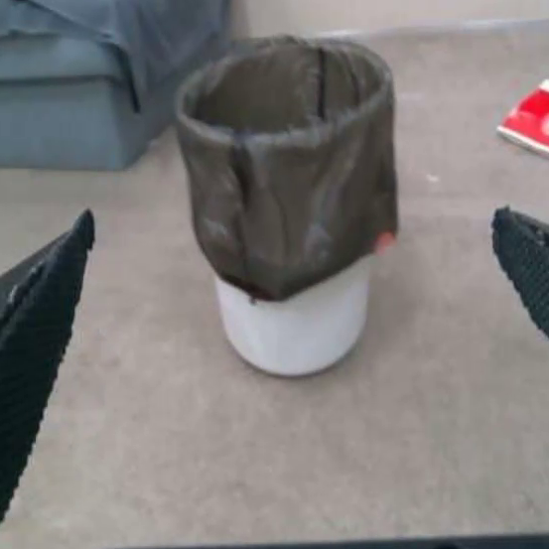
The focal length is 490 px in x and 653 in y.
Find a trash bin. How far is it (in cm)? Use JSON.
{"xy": [265, 157], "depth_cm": 42.6}
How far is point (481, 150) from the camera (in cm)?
93.8
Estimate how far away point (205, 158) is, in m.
0.461
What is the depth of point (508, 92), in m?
1.122
